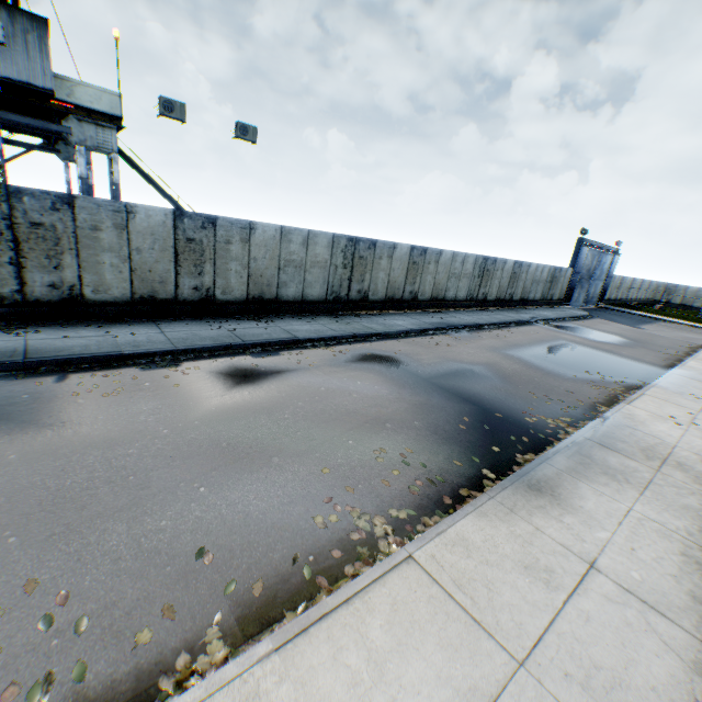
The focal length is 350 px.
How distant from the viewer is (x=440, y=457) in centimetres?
649

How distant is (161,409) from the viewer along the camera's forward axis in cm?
670

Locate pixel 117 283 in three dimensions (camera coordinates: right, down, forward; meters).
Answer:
(-6.94, -2.01, 10.45)

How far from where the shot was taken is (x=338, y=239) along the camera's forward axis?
14836 millimetres

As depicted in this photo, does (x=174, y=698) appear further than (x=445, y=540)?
No

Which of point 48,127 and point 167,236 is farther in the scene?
point 48,127

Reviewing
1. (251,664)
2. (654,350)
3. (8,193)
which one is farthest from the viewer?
(654,350)

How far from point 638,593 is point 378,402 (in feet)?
17.4

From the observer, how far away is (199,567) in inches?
151

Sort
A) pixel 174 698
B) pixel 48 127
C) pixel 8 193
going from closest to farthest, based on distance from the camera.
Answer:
pixel 174 698, pixel 8 193, pixel 48 127

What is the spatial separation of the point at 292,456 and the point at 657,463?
23.7 ft

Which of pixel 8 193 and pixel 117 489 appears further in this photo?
pixel 8 193

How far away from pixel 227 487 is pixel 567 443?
262 inches

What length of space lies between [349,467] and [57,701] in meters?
3.92

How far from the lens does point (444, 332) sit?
1623 cm

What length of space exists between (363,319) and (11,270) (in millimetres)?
11348

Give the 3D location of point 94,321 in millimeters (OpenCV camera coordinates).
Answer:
(-7496, -851, 10273)

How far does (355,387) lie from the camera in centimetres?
895

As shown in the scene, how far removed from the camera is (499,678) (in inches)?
120

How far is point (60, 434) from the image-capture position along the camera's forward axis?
5590 millimetres

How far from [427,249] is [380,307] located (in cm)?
417

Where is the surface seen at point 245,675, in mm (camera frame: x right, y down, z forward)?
(-849, 2599, 2814)

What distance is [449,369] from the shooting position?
37.4ft
